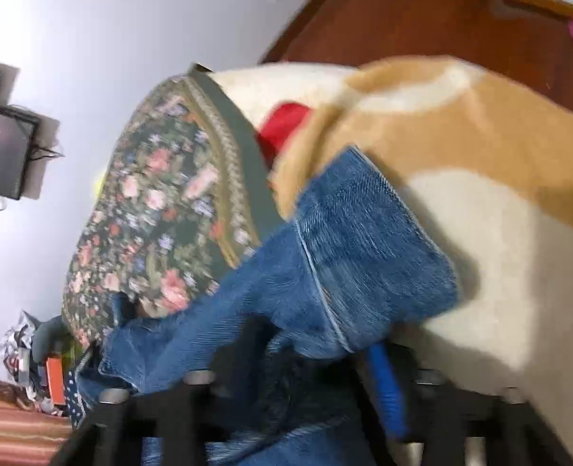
- z offset the surface at (x=469, y=29) from the surface at (x=318, y=299): 0.531 metres
- z offset the surface at (x=309, y=305) from the surface at (x=184, y=389): 0.031 metres
- z offset the surface at (x=151, y=105) from the surface at (x=550, y=165): 0.494 metres
- the surface at (x=555, y=280) depth value: 0.072 metres
- the surface at (x=151, y=105) → the surface at (x=550, y=165) length: 0.706 metres
